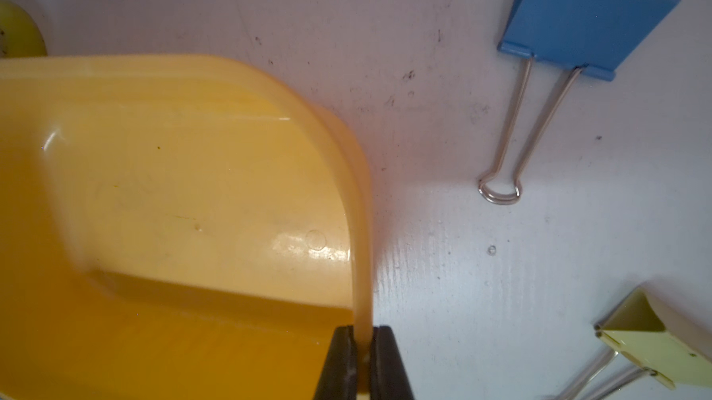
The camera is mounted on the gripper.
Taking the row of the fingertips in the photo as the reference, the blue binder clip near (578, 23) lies above it.
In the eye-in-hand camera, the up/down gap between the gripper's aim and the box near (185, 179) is 20 millimeters up.
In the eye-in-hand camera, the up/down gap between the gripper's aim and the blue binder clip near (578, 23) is 96 millimeters up.
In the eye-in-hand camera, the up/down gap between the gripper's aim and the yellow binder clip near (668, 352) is 40 millimeters down.
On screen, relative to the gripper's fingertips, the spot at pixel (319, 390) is lower.
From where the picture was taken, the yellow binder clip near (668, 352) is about 134 millimeters away.
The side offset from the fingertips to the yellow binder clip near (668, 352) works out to 149 millimeters to the right.
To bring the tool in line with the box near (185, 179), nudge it left.
